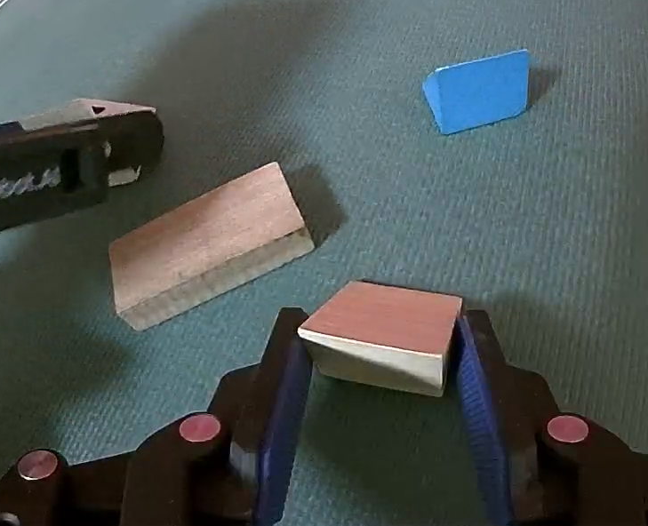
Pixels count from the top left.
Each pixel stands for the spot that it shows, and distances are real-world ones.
* **the point at 540,190 ↔ the point at 345,298 distance:** 66 mm
* **real distance the point at 624,336 to the point at 628,478:** 64 mm
* **3D distance between the point at 128,228 and the point at 60,158:** 62 mm
* **depth reading for the point at 628,478:** 64 mm
* **deeper object, the point at 345,298 vs the point at 226,103:** The point at 226,103
* **the point at 540,190 vs the point at 60,158 nearer:** The point at 60,158
